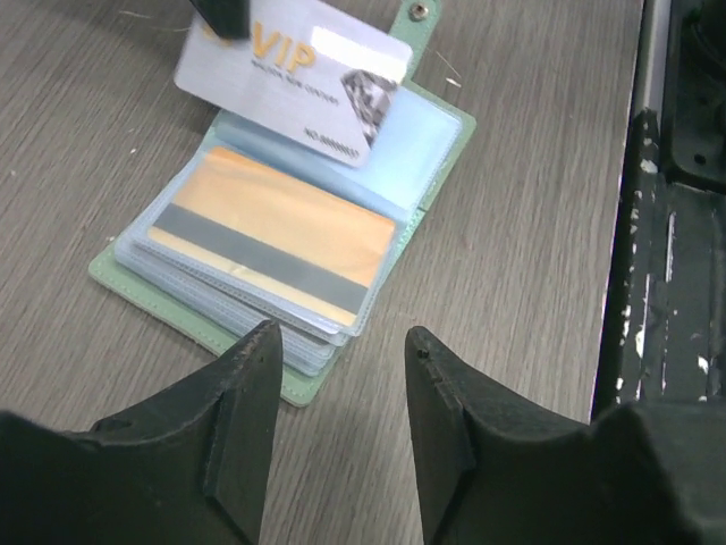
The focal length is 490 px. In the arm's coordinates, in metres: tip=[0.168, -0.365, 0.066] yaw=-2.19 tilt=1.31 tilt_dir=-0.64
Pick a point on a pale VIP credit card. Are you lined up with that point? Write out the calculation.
Pale VIP credit card: pixel (309, 80)
Where the gripper would land, going straight down: (334, 370)
Offset right in the picture ≈ -0.013 m
Offset up in the picture ≈ 0.110 m
Picture right, in the arm's axes = (cos(yaw), sin(yaw)) = (cos(-2.19), sin(-2.19)) = (-0.580, -0.814)
Picture up, in the arm's axes = (-sin(yaw), cos(yaw)) = (0.814, -0.580)
Move = offset right * picture right + offset up * picture up = -0.013 * (-0.580, -0.814) + 0.110 * (0.814, -0.580) = (0.097, -0.053) m
Goal = tip + move = (0.168, -0.365) + (0.097, -0.053) = (0.265, -0.418) m
Length of the move = sqrt(0.097^2 + (-0.053)^2) = 0.111 m
Lined up (within 0.02 m)? 0.111 >= 0.02, so no
